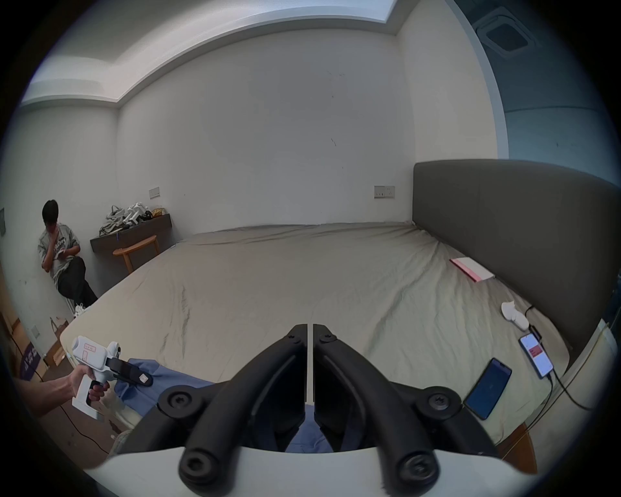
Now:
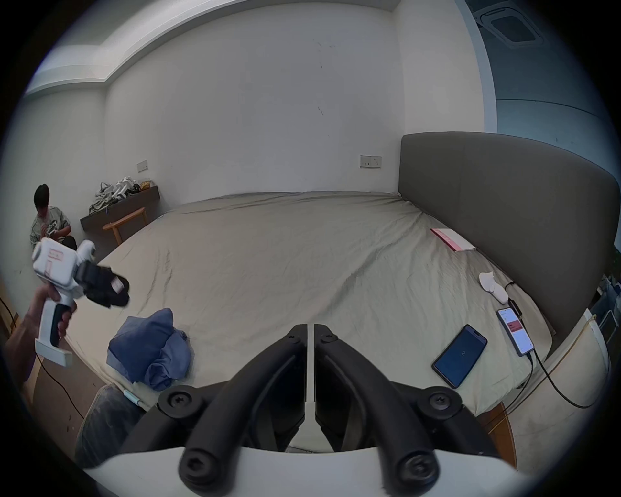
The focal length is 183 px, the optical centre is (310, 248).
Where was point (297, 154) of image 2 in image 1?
[311, 186]
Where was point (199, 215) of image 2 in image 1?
[213, 248]
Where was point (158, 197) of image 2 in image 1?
[170, 226]
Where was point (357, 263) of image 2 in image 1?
[384, 305]
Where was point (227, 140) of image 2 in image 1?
[241, 171]
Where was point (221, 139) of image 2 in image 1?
[234, 170]
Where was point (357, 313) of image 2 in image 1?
[390, 359]
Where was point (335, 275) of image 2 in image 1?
[365, 319]
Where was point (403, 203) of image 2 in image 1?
[419, 232]
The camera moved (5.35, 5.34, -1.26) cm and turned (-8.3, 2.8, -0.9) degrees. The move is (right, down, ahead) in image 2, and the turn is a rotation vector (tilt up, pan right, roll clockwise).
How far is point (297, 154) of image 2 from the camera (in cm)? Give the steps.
Same point in image 1: (311, 186)
Lens distortion: too large to triangulate
Depth by eye ≈ 128.7 cm
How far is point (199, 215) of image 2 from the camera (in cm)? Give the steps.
Same point in image 1: (213, 248)
Lens distortion: too large to triangulate
Depth by eye ≈ 106.7 cm
